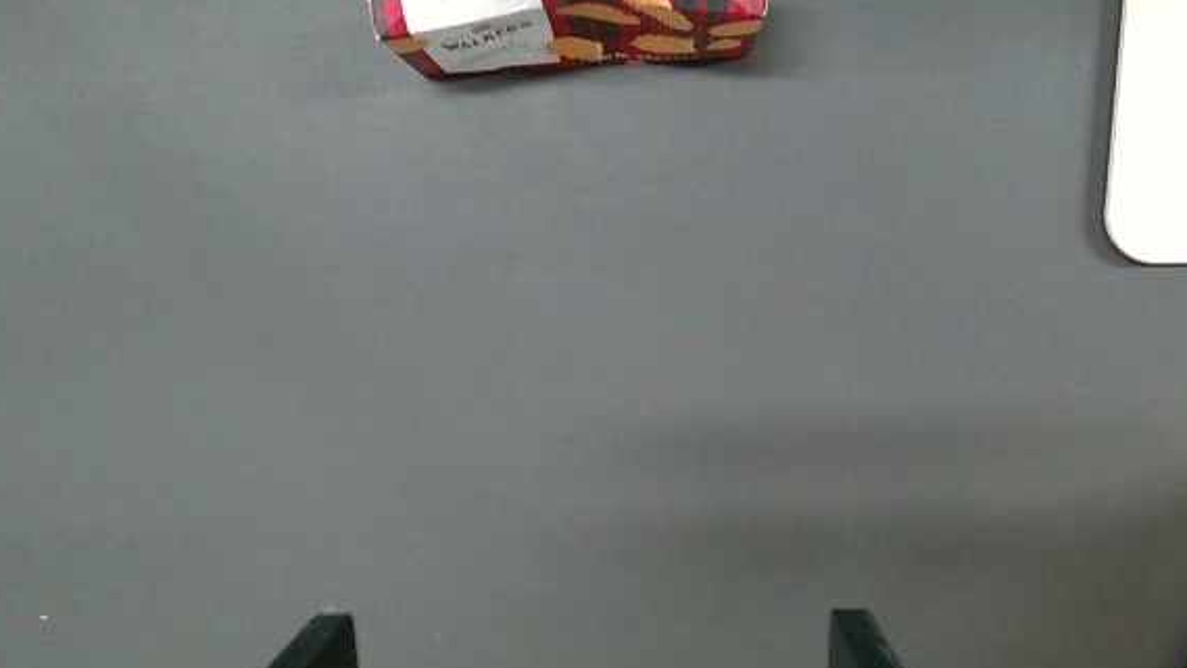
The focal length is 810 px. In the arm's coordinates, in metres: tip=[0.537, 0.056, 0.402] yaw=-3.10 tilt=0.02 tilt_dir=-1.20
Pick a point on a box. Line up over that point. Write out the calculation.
Box: pixel (568, 7)
Spot straight below the gripper: (629, 351)
Gap right in the image ≈ -0.027 m
Gap up in the image ≈ 0.199 m
Image right, in the arm's axes = (cos(yaw), sin(yaw)) = (cos(-3.10), sin(-3.10)) = (-0.999, -0.042)
Image up, in the arm's axes = (-sin(yaw), cos(yaw)) = (0.042, -0.999)
Move = gap right × image right + gap up × image up = -0.027 × (-0.999, -0.042) + 0.199 × (0.042, -0.999) = (0.035, -0.198) m
Target = tip + move = (0.537, 0.056) + (0.035, -0.198) = (0.572, -0.142) m
Length of the move = √(0.035² + (-0.198)²) = 0.201 m
Lined up before the move (within 0.02 m)? 0.201 ≥ 0.02, so no
